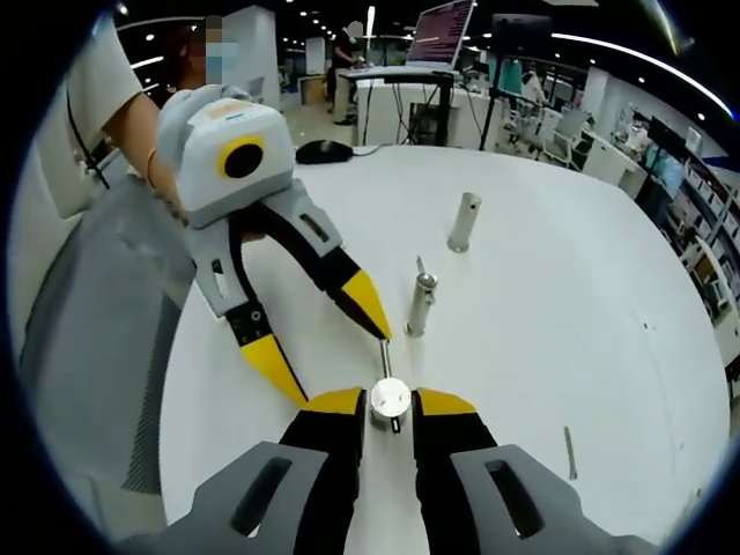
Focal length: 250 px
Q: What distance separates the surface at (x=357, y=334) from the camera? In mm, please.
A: approx. 195 millimetres
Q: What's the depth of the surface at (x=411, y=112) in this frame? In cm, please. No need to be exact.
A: approx. 154 centimetres
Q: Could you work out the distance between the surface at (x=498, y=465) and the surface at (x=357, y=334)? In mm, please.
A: approx. 157 millimetres
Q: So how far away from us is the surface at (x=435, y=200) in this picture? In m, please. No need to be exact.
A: approx. 0.32 metres
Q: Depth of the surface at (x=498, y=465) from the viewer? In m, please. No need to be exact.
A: approx. 0.05 metres
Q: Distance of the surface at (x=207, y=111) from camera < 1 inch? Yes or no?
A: no
